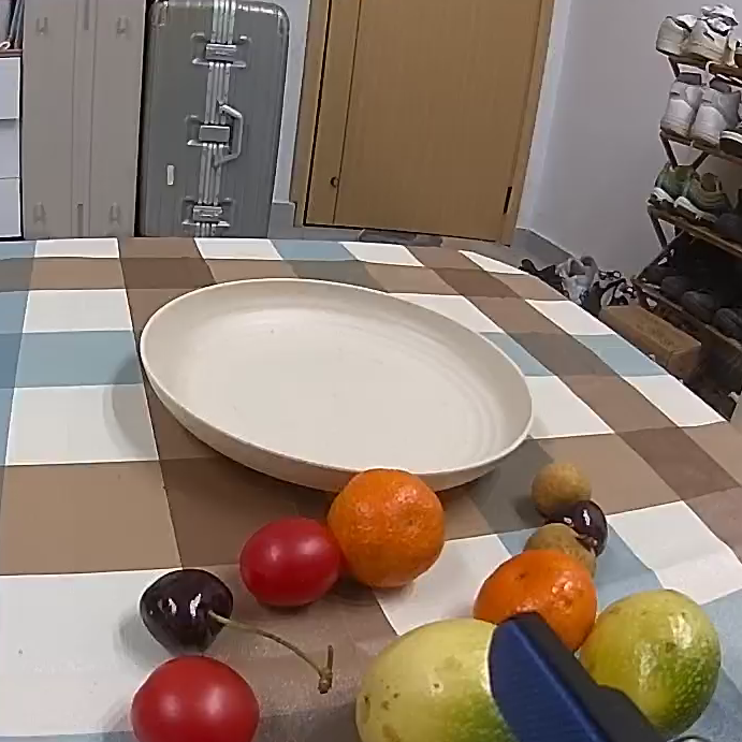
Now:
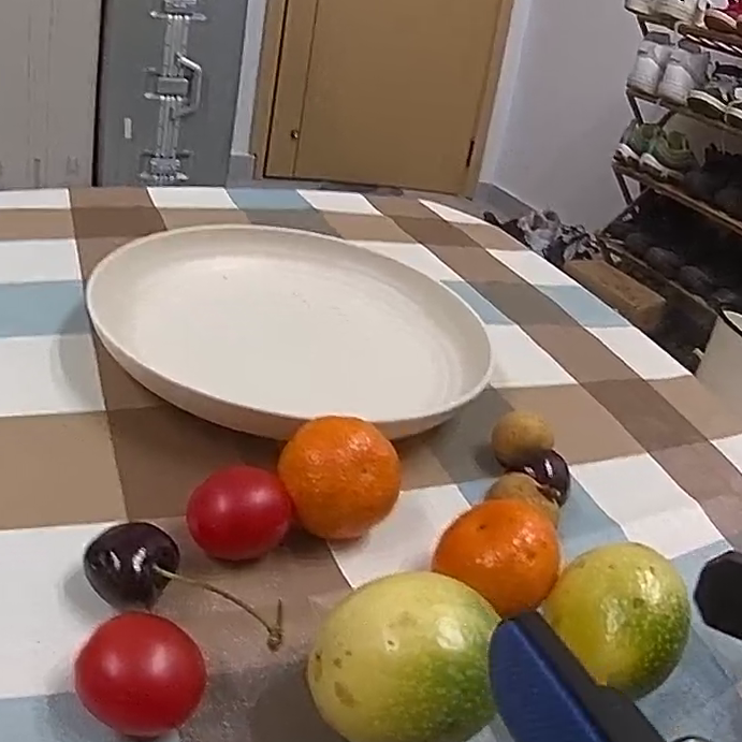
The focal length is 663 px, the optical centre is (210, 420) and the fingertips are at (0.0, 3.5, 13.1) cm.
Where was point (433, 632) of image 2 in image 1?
[476, 675]
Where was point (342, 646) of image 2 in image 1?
[389, 690]
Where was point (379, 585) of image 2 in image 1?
[424, 632]
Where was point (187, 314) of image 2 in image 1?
[237, 366]
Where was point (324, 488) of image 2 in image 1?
[372, 539]
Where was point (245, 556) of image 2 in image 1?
[296, 604]
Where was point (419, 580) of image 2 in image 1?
[462, 627]
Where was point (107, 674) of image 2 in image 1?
[164, 715]
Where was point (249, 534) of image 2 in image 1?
[300, 582]
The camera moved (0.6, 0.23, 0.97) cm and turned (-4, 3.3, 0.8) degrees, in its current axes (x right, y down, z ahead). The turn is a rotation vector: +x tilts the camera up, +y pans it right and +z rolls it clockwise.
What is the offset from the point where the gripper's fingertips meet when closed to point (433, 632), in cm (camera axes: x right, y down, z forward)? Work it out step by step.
Same point in image 1: (476, 675)
Lens distortion: too large to triangulate
Depth by eye ≈ 15.3 cm
Right of the camera ≈ 5.6 cm
Down from the camera ≈ 5.3 cm
From the fingertips = (right, down, depth) − fingertips = (5.6, 5.3, 15.3) − (0.0, 3.5, 13.1) = (5.6, 1.8, 2.2) cm
Between the fingers? no
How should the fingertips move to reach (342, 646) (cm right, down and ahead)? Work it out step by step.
Same point in image 1: (389, 690)
Lens distortion: too large to triangulate
Depth by eye ≈ 16.2 cm
Right of the camera ≈ 3.4 cm
Down from the camera ≈ 5.9 cm
From the fingertips = (right, down, depth) − fingertips = (3.4, 5.9, 16.2) − (0.0, 3.5, 13.1) = (3.4, 2.4, 3.1) cm
Between the fingers? no
